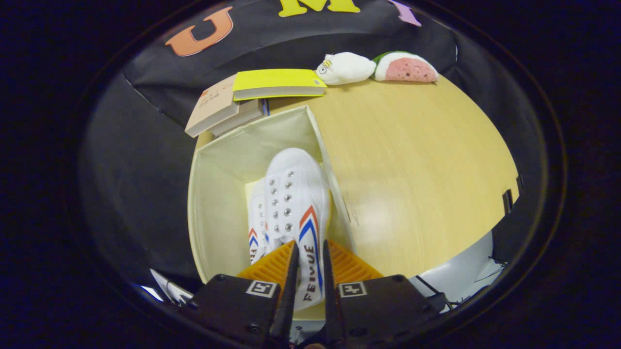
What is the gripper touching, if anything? Its fingers are positioned around a white sneaker, and appear to be touching it.
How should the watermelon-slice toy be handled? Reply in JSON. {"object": "watermelon-slice toy", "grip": "gentle", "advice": "Close the fingers softly around its middle and lift it straight up."}
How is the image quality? The scene is brightly lit and fairly clear, with strong fisheye distortion and dark edges.
Estimate the distance from the camera to the open storage box at (x=214, y=165). Approximately 8.4 inches
Determine whether the spot at pixel (x=234, y=80) or the spot at pixel (x=290, y=225) is closer to the camera. The spot at pixel (x=290, y=225)
